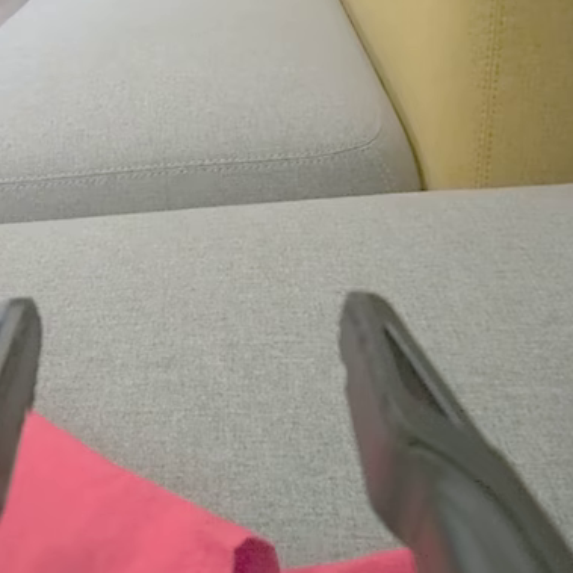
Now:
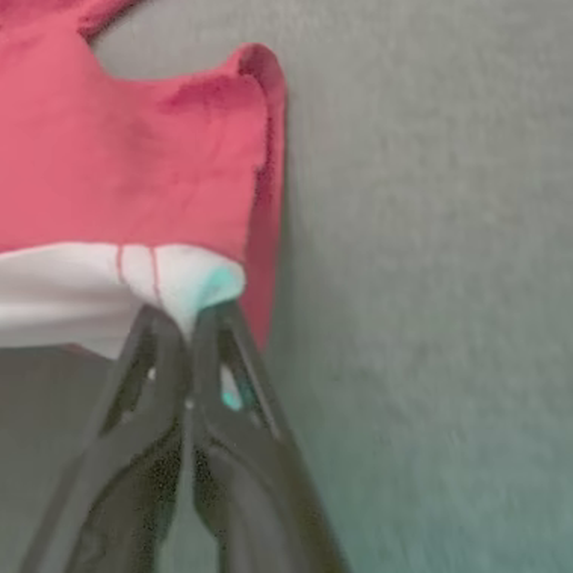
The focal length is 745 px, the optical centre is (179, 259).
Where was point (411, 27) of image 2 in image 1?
[303, 397]
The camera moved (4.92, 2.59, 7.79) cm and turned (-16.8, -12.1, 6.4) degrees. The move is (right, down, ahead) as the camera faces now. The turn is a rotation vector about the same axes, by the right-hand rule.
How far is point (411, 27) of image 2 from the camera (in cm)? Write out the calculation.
Same point in image 1: (303, 397)
Lens distortion: small
With the camera's turn undone = (303, 397) rotated by (16.8, 12.1, -6.4) degrees = (475, 153)
Shift in y = 153 − 27 = 126 px
Pixels from centre = 153 − 259 = -106 px
Depth = (focal length × move down − pixels from centre × move ahead) ÷ shift = (745 × 2.59 − (-106) × 7.79) ÷ 126 = (1929.55 − (-825.74)) ÷ 126 = 2755.29 ÷ 126 = 21.9 cm
